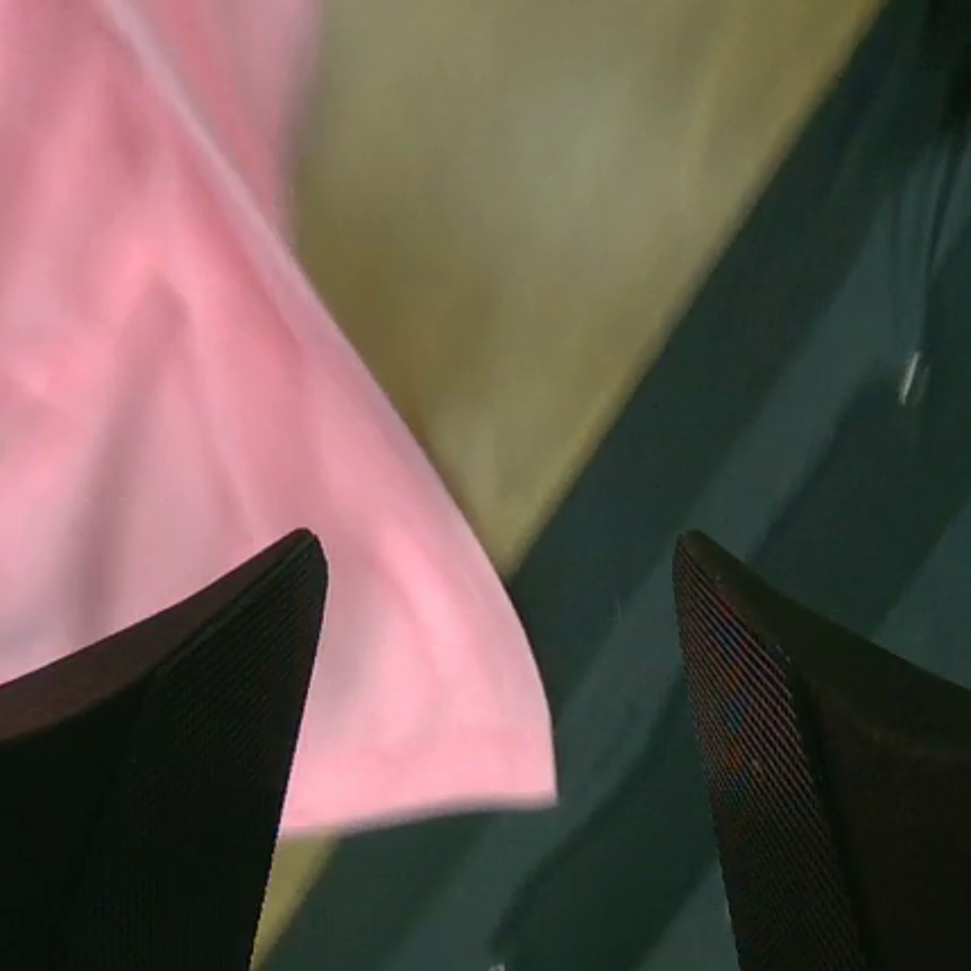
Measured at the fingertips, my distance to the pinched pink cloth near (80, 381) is 14 cm.
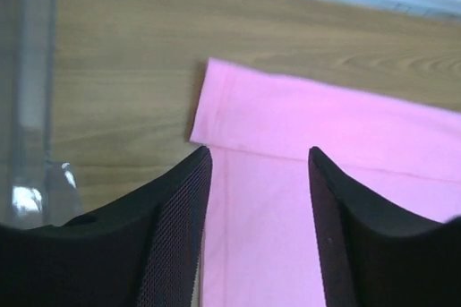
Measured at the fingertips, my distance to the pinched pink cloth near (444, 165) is 35 cm.
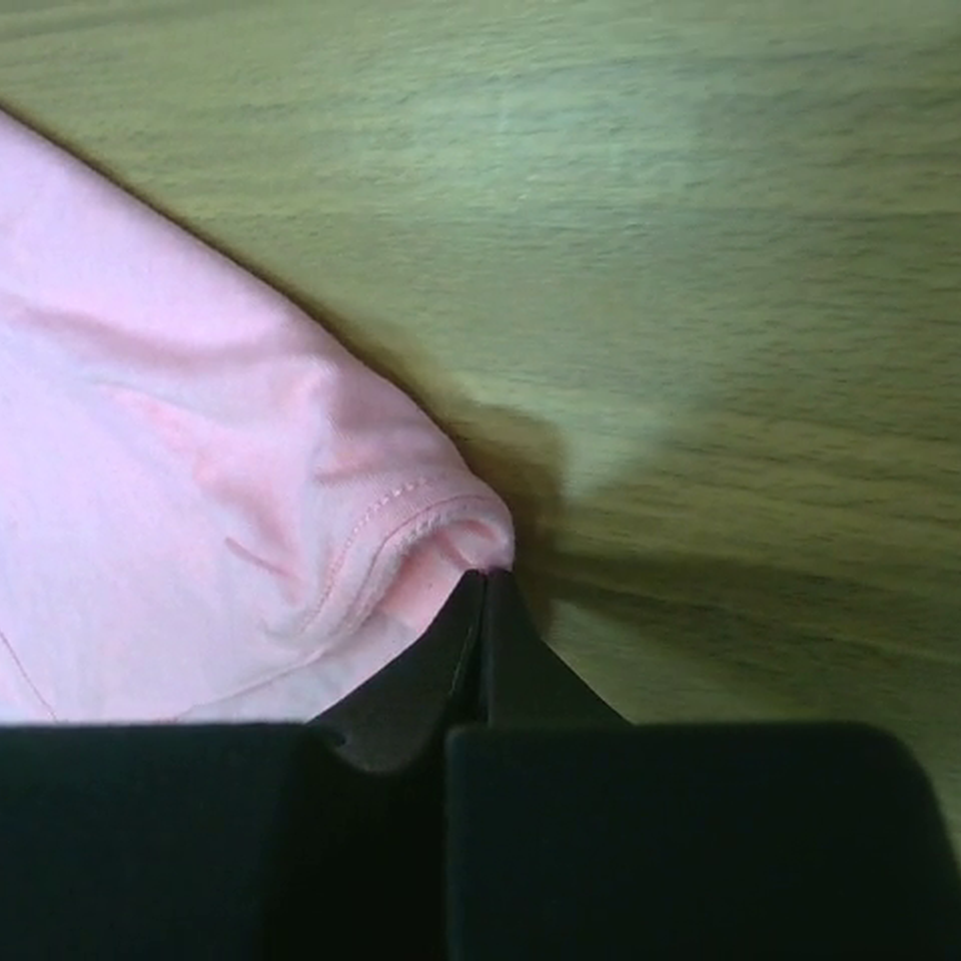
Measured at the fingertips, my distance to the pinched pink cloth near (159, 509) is 10 cm.
